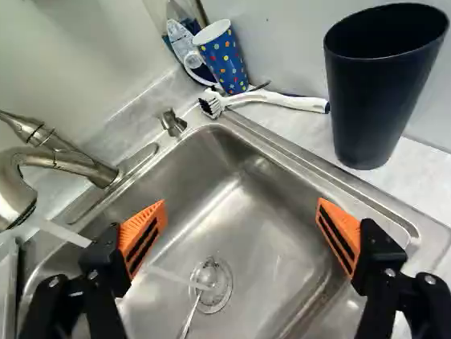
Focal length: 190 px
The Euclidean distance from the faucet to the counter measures 54.4 centimeters.
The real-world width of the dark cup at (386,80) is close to 9.2 centimeters.
